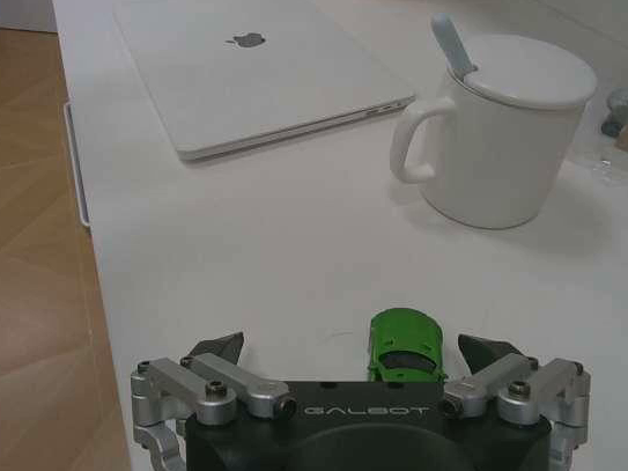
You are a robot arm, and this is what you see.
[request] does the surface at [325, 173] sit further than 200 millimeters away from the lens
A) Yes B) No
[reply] A
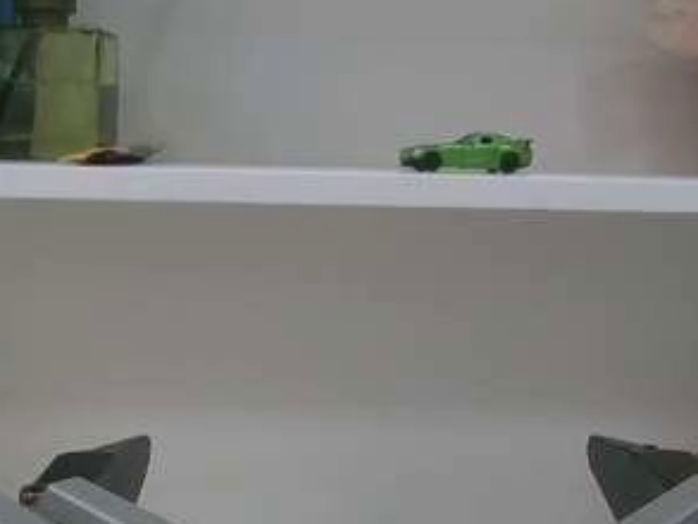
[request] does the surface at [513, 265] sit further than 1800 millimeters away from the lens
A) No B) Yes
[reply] A
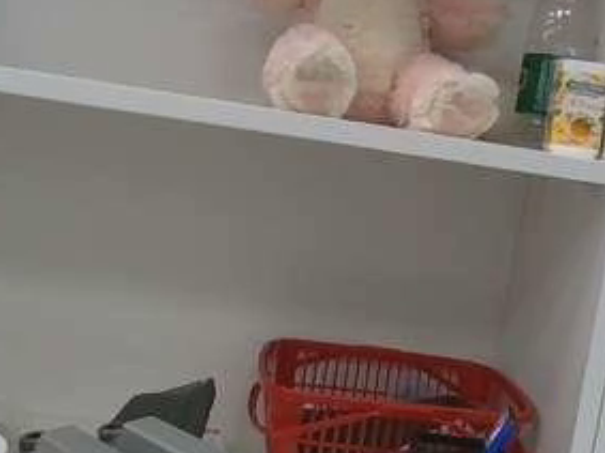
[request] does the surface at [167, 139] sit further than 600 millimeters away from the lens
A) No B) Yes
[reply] B
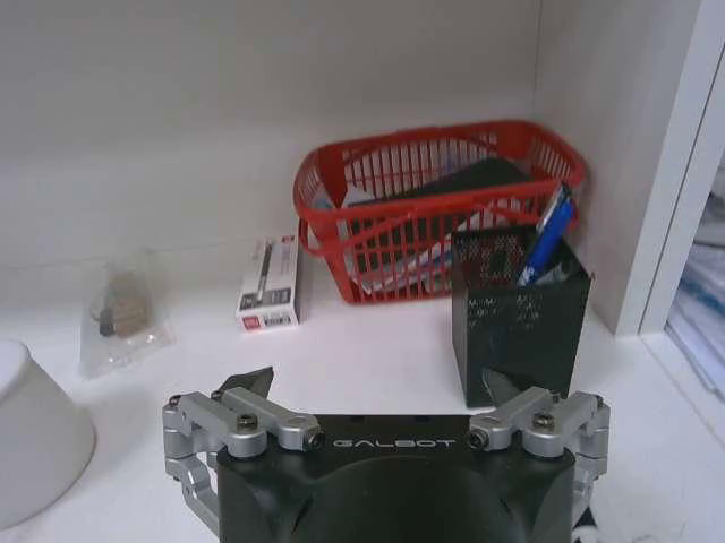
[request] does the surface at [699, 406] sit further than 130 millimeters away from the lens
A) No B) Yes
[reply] B
